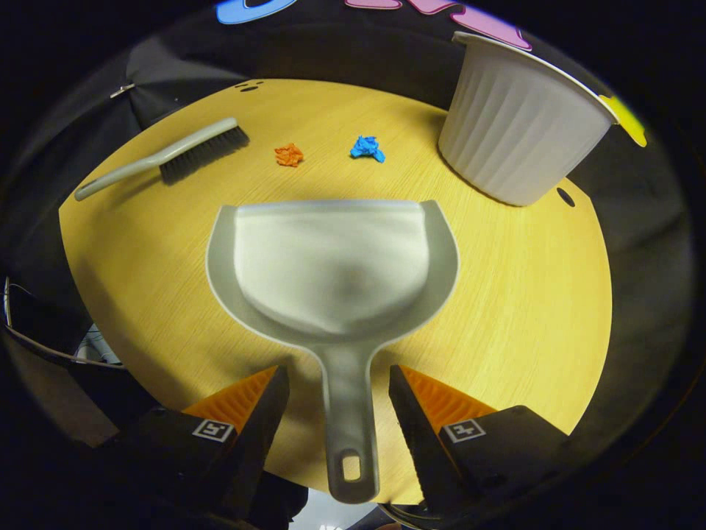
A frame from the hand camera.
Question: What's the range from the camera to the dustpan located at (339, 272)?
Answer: I'd estimate 7.9 in.

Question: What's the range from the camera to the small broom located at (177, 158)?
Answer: I'd estimate 8.8 in.

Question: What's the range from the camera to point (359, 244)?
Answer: I'd estimate 8.3 in.

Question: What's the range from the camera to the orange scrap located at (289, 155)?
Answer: I'd estimate 10.3 in.

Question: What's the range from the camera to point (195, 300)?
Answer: I'd estimate 7.4 in.

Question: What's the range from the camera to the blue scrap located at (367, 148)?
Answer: I'd estimate 10.6 in.

